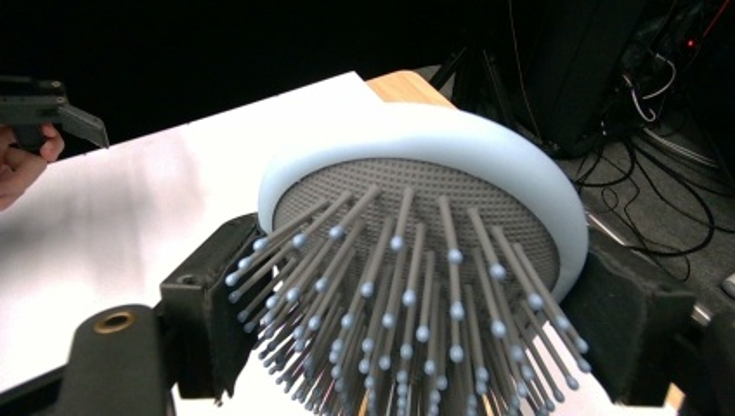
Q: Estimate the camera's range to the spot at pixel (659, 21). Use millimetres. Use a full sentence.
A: Seen from the camera, the spot at pixel (659, 21) lies at a depth of 1171 mm.
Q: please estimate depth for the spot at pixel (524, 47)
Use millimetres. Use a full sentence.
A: Relative to the camera, the spot at pixel (524, 47) sits at a depth of 1308 mm.
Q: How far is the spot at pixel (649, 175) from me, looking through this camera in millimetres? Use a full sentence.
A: From the lens, the spot at pixel (649, 175) is about 1363 mm away.
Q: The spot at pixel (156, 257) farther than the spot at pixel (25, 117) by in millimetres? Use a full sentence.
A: Seen from the camera, the spot at pixel (156, 257) lies further off than the spot at pixel (25, 117) by about 69 mm.
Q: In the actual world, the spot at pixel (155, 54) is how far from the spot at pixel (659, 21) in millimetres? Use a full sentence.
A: distance from the spot at pixel (155, 54) to the spot at pixel (659, 21) is roughly 1432 mm
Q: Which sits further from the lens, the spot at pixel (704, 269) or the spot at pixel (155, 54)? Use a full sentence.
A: Between the spot at pixel (155, 54) and the spot at pixel (704, 269), the one lying at greater depth is the spot at pixel (704, 269).
